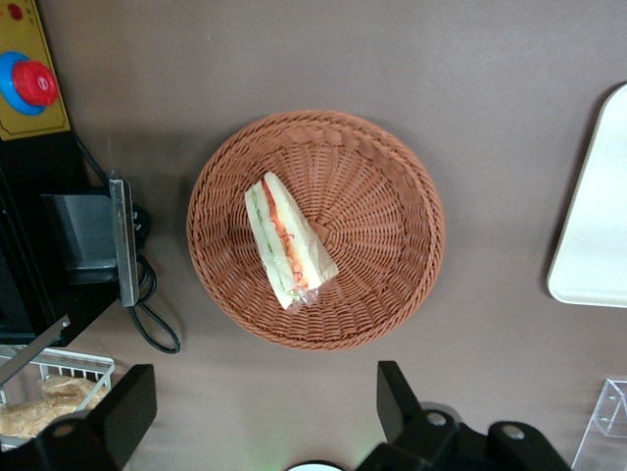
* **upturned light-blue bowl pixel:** Not in view
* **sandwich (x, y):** 286,240
